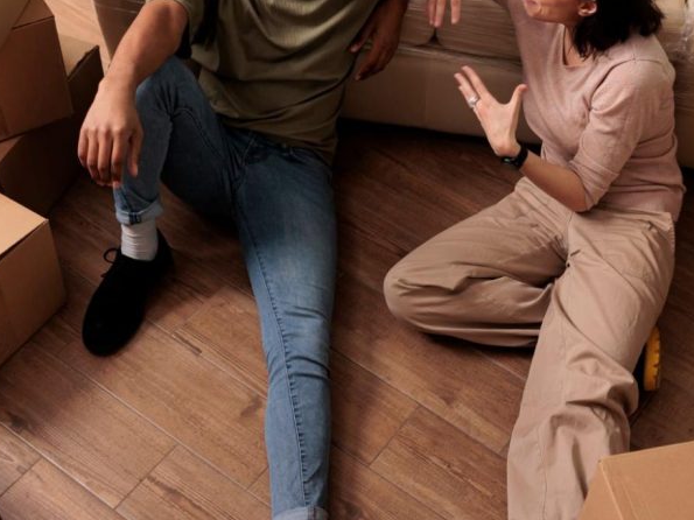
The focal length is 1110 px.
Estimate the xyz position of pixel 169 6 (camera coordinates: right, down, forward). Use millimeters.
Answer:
(-267, -382, 1671)

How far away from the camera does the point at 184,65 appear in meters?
1.82

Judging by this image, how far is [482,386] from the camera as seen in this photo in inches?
74.3

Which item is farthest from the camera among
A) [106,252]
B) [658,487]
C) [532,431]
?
[106,252]

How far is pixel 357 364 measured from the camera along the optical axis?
6.27 feet

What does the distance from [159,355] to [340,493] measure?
40 centimetres

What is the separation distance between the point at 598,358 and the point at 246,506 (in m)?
0.59

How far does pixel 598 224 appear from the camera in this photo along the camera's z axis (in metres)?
1.85

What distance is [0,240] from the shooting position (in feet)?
5.80

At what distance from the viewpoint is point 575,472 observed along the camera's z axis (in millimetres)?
1632

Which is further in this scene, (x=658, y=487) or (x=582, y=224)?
(x=582, y=224)

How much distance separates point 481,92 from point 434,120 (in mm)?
489

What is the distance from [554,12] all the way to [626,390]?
0.58 metres

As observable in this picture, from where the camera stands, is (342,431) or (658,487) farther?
(342,431)

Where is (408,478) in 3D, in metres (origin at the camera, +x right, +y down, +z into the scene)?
(0.10, 0.35, 1.78)

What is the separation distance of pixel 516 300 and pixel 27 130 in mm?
898

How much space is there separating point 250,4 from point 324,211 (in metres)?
0.38

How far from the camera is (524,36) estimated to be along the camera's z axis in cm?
186

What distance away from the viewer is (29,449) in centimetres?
179

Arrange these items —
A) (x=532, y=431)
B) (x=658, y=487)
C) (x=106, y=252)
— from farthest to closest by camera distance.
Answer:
(x=106, y=252) → (x=532, y=431) → (x=658, y=487)

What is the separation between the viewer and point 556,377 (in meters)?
1.73

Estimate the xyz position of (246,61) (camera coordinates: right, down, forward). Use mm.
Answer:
(-168, -334, 1862)
